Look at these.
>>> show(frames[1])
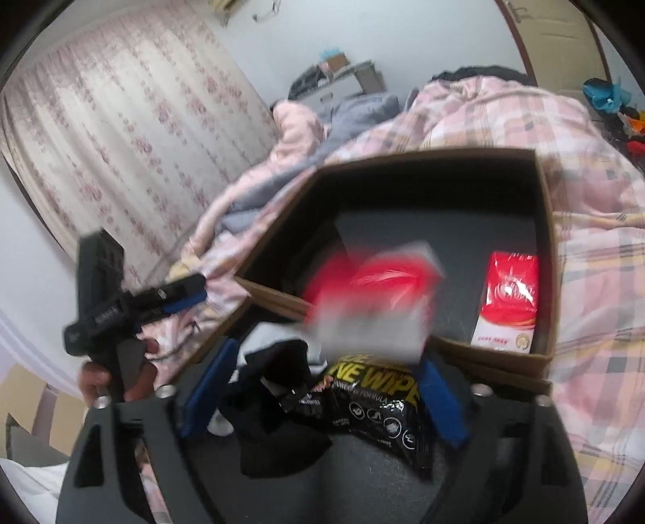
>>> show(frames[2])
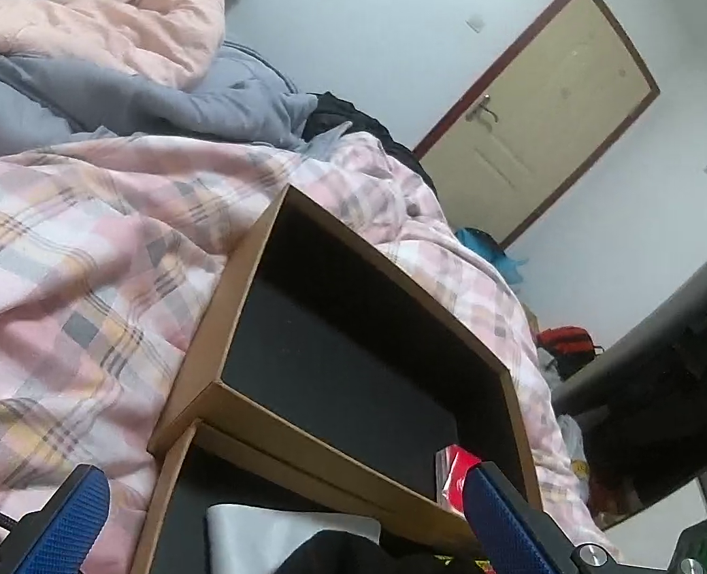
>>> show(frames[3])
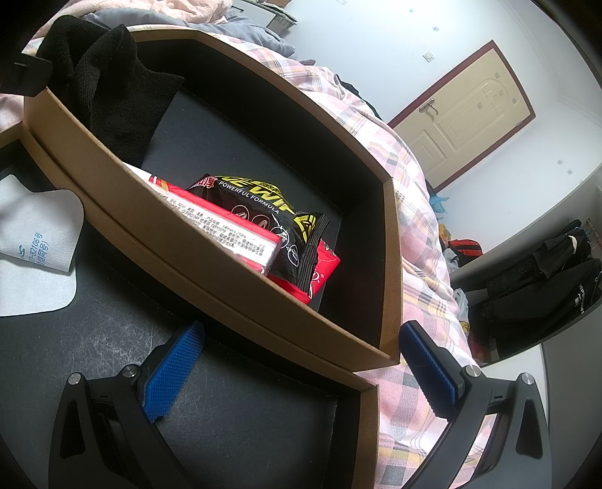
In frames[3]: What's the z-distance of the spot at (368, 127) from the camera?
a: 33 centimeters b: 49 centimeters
a

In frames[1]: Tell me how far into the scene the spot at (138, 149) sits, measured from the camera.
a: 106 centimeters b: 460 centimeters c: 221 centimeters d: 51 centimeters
a

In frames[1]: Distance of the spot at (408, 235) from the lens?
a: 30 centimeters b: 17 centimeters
a

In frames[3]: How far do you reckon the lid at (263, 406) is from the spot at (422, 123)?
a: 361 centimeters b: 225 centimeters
b

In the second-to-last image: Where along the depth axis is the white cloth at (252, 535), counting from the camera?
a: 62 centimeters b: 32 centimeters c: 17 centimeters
c

